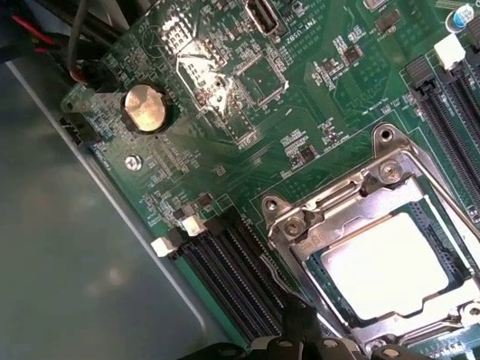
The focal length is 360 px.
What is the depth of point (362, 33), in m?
0.129
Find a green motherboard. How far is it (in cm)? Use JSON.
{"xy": [278, 96], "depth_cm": 14.3}
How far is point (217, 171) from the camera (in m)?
0.161
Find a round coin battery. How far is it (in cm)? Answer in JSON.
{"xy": [147, 108], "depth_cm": 15.3}
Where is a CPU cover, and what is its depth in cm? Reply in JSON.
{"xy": [342, 203], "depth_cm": 14.5}
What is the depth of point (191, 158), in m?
0.162
